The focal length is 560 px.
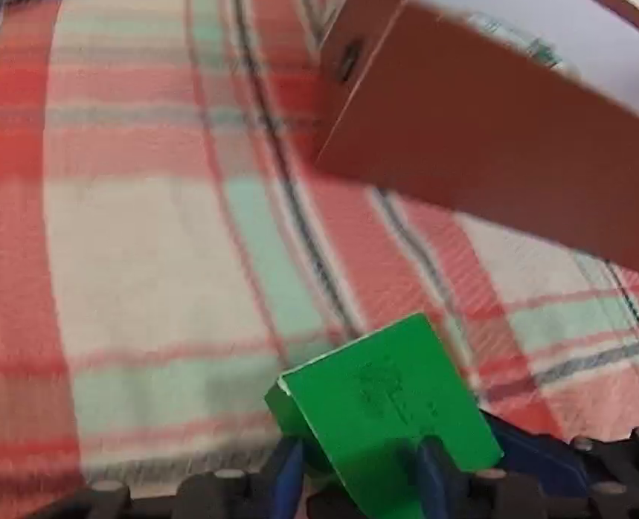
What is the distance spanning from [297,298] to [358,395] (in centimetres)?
6.4

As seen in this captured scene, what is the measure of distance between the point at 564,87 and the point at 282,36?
0.603ft

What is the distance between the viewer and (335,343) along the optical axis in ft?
0.692

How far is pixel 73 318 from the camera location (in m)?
0.179

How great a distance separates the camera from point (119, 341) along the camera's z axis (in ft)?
0.593

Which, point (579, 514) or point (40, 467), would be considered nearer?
point (579, 514)

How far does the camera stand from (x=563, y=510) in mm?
85

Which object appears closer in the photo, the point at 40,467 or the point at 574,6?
the point at 40,467

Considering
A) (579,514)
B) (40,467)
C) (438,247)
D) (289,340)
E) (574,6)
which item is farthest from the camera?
(574,6)

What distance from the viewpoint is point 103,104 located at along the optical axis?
245mm

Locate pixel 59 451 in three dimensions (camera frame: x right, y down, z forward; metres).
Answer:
(-0.081, 0.057, 0.151)

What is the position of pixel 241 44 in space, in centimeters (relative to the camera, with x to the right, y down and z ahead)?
(-4.7, -12.7, 30.9)

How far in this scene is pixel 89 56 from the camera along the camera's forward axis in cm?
26.1

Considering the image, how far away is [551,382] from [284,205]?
14.7 cm

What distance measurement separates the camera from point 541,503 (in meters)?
0.083

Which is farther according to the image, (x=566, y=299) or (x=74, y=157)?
(x=566, y=299)

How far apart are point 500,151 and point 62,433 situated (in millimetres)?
215

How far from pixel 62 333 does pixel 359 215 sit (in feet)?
0.472

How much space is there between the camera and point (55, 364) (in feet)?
0.548

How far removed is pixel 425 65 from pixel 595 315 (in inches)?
6.62

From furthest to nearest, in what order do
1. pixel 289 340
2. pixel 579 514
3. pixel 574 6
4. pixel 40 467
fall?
1. pixel 574 6
2. pixel 289 340
3. pixel 40 467
4. pixel 579 514

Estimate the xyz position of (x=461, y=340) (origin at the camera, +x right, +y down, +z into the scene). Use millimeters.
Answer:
(62, 35, 235)

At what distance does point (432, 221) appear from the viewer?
27.8cm
